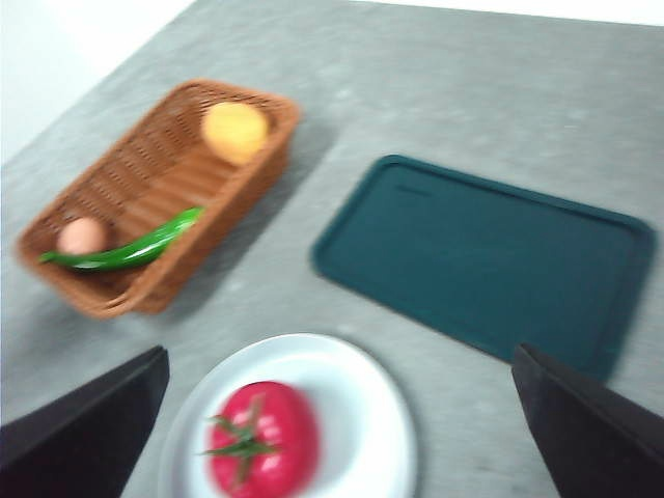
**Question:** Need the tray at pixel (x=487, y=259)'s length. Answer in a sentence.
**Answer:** Taking its longest dimension, the tray at pixel (x=487, y=259) measures about 0.264 metres.

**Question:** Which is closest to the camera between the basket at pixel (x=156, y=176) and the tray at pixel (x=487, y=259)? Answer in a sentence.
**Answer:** Looking at the basket at pixel (x=156, y=176) and the tray at pixel (x=487, y=259), what sits nearer the lens is the tray.

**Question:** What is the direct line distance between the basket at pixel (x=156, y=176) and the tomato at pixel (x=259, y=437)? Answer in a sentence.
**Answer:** The vector from the basket at pixel (x=156, y=176) to the tomato at pixel (x=259, y=437) has a length of 0.375 metres.

